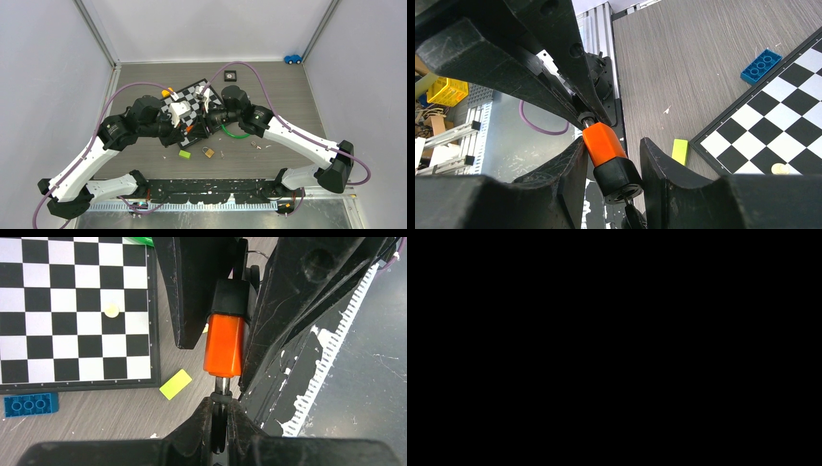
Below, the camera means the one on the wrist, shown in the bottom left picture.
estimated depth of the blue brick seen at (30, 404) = 14.2 in
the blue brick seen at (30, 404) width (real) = 1.3 in
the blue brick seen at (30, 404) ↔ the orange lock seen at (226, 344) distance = 15.6 in
